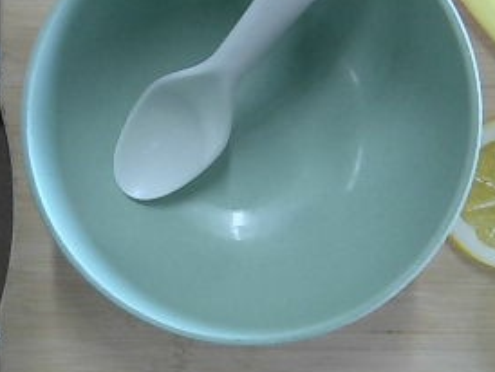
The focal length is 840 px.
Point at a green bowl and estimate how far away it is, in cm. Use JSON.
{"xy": [335, 190], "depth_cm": 29.0}
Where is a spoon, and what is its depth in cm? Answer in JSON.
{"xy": [179, 125], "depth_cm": 28.7}
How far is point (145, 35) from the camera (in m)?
0.286
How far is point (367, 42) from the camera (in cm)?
27.5
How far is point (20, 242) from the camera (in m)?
0.328
